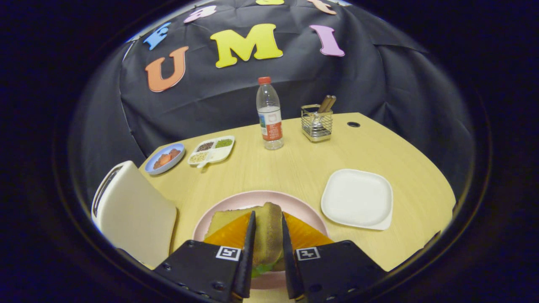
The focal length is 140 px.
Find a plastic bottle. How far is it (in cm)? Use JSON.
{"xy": [268, 105], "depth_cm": 32.7}
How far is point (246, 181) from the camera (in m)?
0.298
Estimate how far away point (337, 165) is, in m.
0.301
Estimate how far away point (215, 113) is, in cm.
65.3
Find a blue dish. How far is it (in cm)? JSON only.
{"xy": [178, 147], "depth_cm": 48.0}
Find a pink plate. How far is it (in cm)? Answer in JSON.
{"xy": [244, 200], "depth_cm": 23.3}
